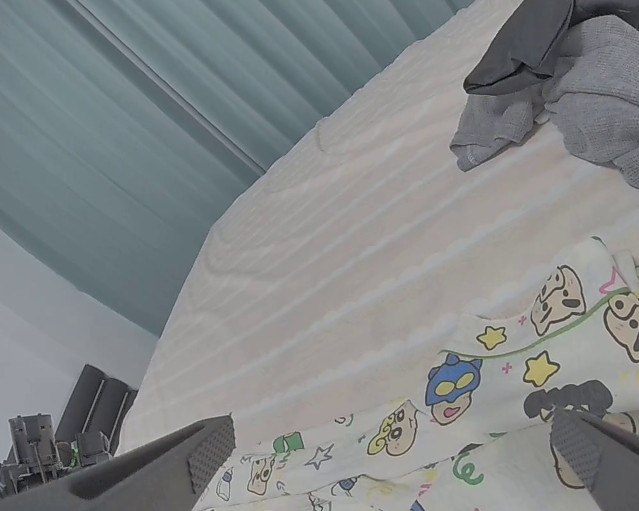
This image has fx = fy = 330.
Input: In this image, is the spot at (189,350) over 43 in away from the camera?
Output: No.
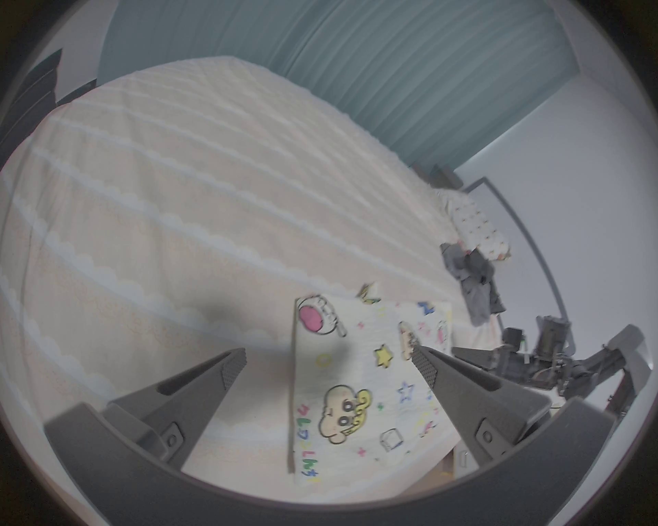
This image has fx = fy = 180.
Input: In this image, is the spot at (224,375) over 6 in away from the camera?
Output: No.
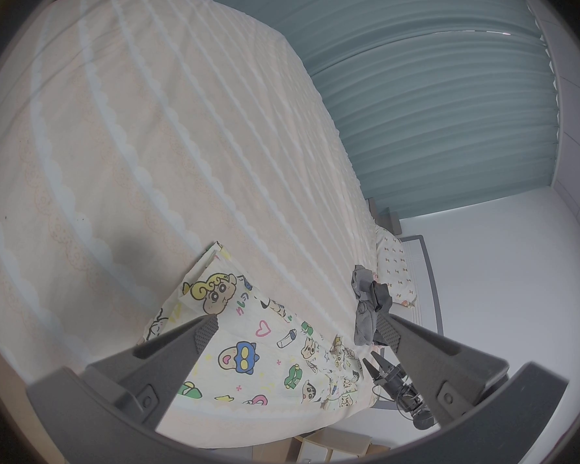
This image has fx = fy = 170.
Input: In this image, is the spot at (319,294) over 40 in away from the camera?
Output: No.
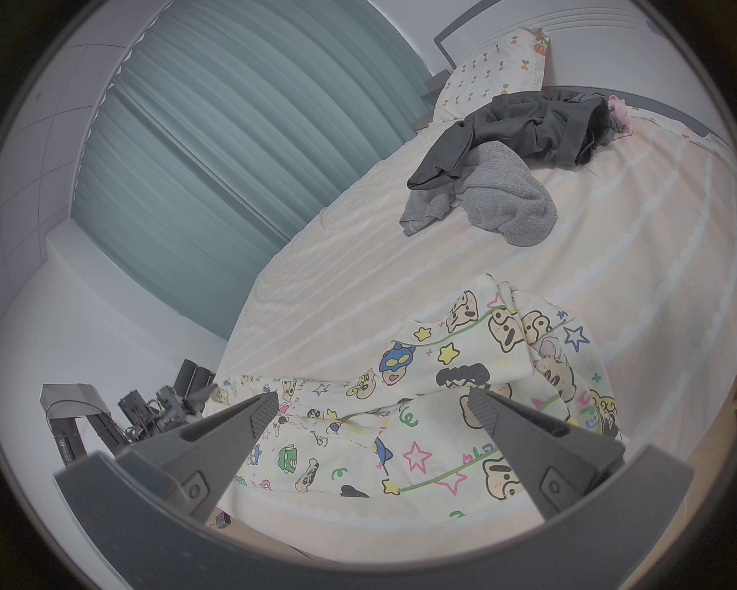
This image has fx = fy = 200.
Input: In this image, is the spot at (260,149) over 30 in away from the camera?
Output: Yes.
